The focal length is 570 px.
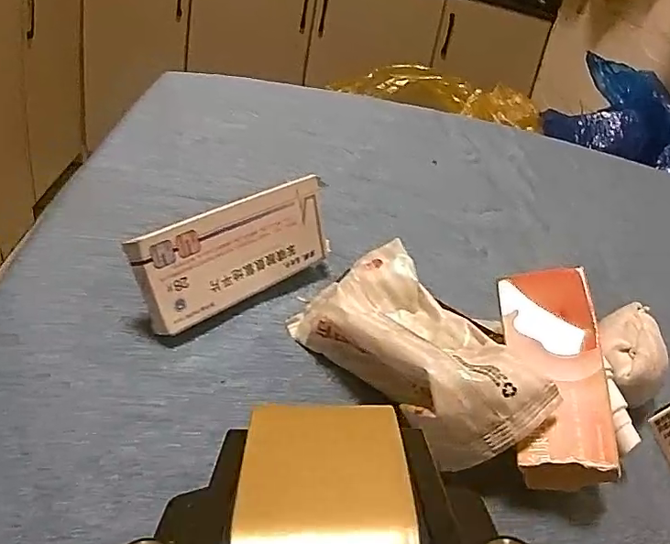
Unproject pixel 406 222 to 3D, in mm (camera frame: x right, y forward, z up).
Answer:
(53, 413, 37)

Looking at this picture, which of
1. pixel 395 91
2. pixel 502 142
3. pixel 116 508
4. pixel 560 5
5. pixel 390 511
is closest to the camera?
pixel 390 511

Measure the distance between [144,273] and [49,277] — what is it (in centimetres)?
8.1

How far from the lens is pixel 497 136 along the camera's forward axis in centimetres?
60.9

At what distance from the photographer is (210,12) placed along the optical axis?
4.991ft

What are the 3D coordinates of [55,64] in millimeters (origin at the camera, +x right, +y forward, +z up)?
(-807, 1416, 613)

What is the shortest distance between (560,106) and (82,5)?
1.45m

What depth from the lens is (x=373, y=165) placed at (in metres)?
0.48

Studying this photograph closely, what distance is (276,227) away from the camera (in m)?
0.30

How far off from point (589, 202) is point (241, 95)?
37.0 centimetres

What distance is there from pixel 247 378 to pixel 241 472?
0.549 feet

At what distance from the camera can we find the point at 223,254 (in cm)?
28.2

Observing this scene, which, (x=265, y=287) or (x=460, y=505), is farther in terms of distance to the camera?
(x=265, y=287)

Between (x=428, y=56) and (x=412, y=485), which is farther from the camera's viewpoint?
(x=428, y=56)

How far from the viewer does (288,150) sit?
18.67 inches

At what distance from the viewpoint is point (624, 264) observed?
1.416 ft

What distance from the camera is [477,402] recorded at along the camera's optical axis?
0.710 feet
